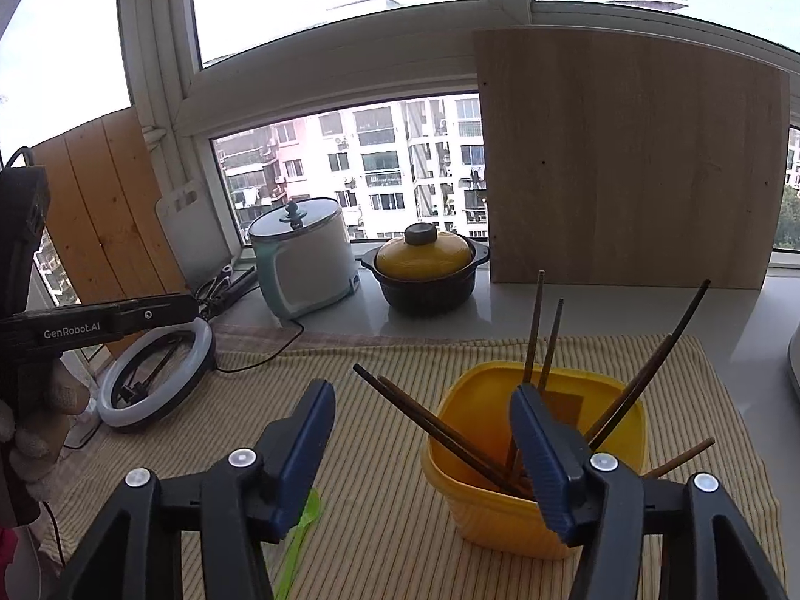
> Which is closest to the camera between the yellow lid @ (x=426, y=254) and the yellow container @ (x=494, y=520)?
yellow container
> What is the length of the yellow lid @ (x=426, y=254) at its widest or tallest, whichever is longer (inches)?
5.7
